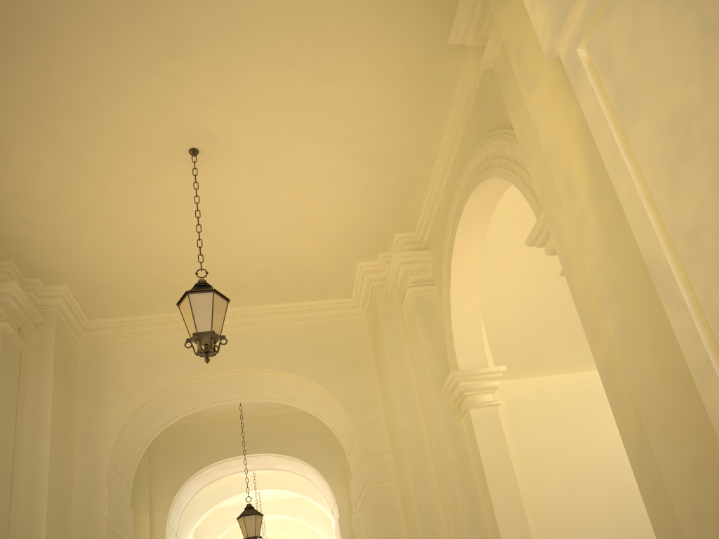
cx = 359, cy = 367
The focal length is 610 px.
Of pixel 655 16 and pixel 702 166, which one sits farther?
pixel 655 16

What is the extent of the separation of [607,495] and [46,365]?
1174 centimetres

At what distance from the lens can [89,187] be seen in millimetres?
6882

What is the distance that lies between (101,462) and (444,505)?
4811 millimetres

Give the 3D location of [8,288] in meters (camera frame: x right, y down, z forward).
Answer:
(-4.30, -0.96, 7.53)

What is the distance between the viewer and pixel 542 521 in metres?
13.6

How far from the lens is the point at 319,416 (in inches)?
419

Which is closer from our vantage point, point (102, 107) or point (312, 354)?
point (102, 107)

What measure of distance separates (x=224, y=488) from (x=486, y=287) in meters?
11.1

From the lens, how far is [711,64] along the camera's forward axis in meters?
1.73

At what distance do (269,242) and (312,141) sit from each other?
1.86 metres

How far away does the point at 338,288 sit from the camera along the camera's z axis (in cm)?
966

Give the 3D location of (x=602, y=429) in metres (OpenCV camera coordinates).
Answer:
(5.78, 1.49, 14.65)

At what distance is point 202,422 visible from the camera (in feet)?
44.9

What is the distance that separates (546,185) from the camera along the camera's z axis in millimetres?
4354

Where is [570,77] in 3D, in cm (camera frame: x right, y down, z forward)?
(84, -116, 245)

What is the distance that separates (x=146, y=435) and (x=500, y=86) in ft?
24.8

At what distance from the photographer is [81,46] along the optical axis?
5.36 meters

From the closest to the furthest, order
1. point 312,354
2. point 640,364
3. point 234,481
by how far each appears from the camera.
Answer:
1. point 640,364
2. point 312,354
3. point 234,481

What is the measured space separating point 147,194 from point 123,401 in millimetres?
3344

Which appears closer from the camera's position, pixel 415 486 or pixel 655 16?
pixel 655 16

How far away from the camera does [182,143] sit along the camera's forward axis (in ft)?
21.4

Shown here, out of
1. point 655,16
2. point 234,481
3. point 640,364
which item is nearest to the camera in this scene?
point 655,16
